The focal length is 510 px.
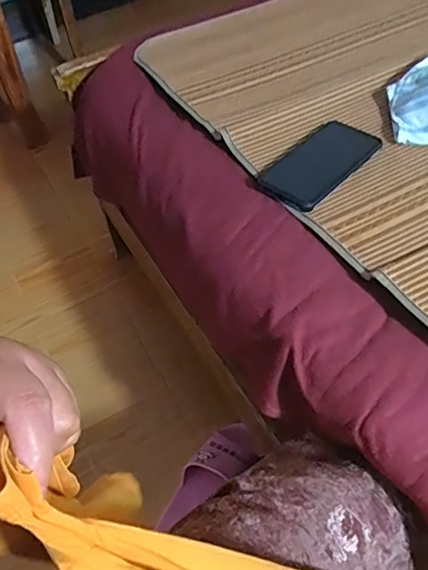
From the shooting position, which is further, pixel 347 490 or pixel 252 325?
pixel 252 325

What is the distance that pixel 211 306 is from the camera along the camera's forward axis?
59.6cm

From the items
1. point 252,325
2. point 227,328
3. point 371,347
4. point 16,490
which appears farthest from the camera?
point 227,328

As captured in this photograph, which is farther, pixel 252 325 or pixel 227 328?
pixel 227 328

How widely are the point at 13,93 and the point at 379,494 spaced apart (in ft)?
4.23

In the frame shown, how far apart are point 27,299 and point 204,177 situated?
0.67 metres

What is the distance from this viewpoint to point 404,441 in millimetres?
420

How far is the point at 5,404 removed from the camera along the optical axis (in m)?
0.22

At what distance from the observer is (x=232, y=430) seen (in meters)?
0.88

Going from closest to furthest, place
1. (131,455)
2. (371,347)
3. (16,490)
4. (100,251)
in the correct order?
1. (16,490)
2. (371,347)
3. (131,455)
4. (100,251)

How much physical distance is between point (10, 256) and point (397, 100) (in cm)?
91.7

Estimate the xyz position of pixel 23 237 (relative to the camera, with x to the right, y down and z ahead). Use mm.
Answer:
(-458, -113, 1210)

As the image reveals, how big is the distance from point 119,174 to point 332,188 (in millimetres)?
368

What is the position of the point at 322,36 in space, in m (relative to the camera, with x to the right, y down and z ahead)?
(0.171, -0.392, 0.829)

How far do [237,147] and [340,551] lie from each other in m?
0.46

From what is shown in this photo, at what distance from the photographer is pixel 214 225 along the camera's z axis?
0.60 metres

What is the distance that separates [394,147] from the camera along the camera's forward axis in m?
0.64

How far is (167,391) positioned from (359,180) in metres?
0.55

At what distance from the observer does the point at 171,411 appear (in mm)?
937

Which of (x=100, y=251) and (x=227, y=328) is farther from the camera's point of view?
(x=100, y=251)

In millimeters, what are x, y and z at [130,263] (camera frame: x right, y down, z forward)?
(-193, -48, 1169)

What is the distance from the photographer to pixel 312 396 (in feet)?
1.57

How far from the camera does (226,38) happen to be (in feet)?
2.73
